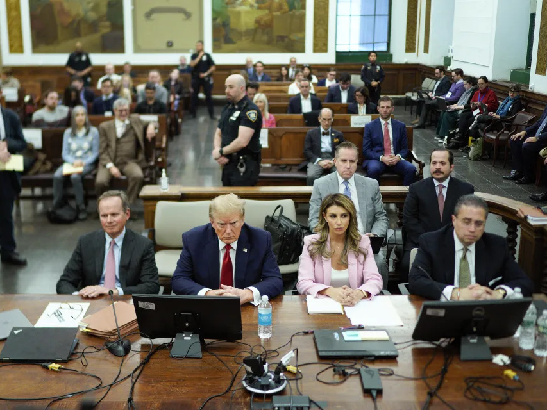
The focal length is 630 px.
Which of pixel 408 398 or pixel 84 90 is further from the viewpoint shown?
pixel 84 90

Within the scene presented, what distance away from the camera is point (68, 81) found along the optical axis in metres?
16.9

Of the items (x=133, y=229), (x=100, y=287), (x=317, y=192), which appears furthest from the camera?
(x=133, y=229)

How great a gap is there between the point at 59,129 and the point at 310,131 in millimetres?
3295

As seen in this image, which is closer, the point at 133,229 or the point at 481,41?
the point at 133,229

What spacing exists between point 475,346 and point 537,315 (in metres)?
0.47

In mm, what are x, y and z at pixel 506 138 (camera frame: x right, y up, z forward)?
(3766, 1081, 10291)

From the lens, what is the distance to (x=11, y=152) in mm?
6132

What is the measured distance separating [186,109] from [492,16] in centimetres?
812

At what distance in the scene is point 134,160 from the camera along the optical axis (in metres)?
8.09

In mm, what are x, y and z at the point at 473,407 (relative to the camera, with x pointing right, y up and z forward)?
(777, -786, 2475)

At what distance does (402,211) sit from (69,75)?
13793 mm

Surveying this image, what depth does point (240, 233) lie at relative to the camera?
3773mm

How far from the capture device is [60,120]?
375 inches

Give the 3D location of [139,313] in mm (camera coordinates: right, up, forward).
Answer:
(-613, -497, 2895)

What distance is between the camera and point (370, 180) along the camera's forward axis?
201 inches

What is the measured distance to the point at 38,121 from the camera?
9456 millimetres

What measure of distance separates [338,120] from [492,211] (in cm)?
494

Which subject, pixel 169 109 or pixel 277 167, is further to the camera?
pixel 169 109

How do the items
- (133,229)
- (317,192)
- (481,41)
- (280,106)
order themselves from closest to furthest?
(317,192)
(133,229)
(280,106)
(481,41)

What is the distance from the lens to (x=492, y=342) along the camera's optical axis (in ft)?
9.80

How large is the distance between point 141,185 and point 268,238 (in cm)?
446

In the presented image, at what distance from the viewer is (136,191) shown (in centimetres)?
789
